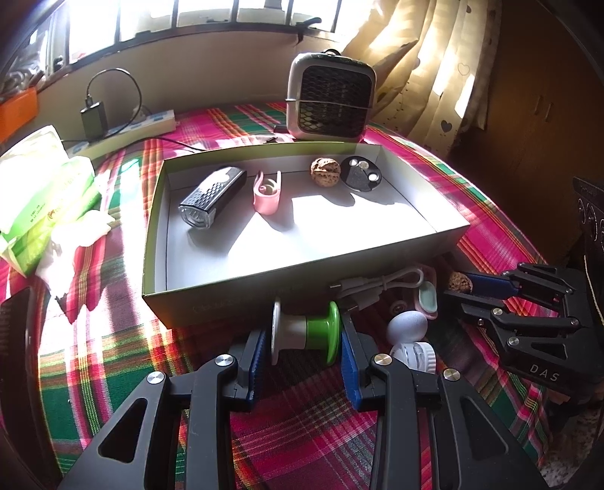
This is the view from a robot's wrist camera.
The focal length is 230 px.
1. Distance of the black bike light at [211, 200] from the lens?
15.5 cm
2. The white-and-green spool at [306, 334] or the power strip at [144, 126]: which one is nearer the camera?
the white-and-green spool
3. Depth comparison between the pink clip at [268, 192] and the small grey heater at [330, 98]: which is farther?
the small grey heater
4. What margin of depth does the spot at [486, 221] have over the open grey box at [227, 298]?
13.9 cm
